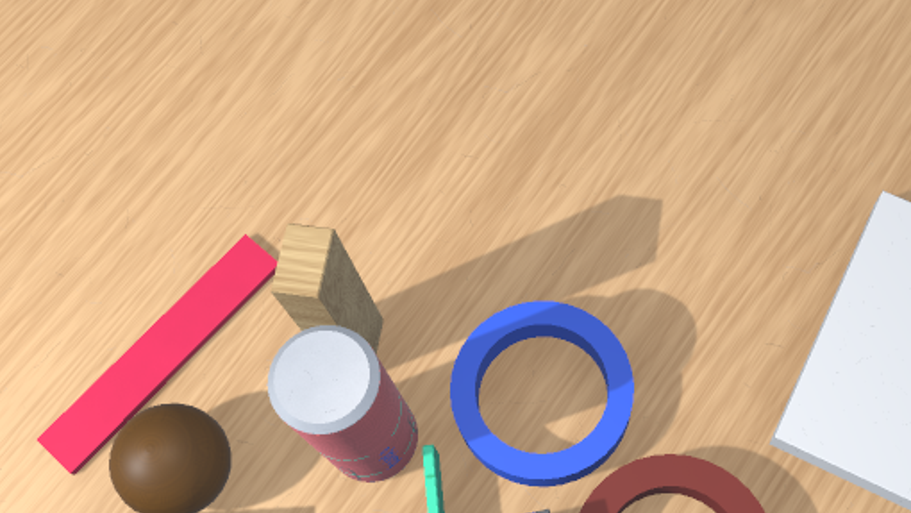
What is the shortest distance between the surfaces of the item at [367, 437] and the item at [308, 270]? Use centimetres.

Around 1 centimetre

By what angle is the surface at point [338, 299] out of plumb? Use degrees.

Around 0°

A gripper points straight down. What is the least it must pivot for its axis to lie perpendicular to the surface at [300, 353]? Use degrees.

Around 0°

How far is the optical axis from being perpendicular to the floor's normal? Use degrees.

Around 67°

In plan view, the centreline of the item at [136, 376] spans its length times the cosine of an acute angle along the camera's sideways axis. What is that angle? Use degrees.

Around 47°

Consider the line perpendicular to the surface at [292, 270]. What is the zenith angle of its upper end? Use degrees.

Around 0°

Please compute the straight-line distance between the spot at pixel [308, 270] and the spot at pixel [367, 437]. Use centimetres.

Around 9 centimetres

